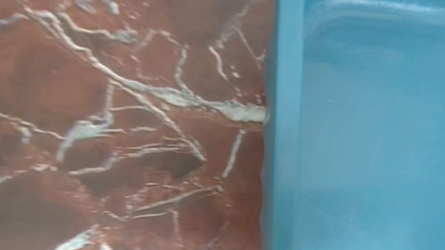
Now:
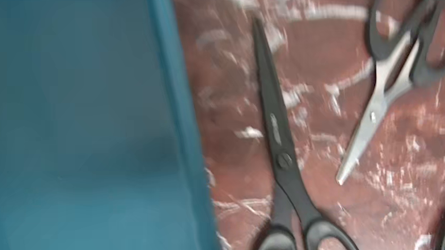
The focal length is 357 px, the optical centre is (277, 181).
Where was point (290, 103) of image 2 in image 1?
out of view
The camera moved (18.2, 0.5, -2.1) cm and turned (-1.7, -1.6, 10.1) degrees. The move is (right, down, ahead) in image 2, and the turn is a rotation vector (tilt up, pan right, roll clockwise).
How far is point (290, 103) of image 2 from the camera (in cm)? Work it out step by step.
Same point in image 1: out of view, so can't triangulate
Depth by eye ≈ 20.3 cm
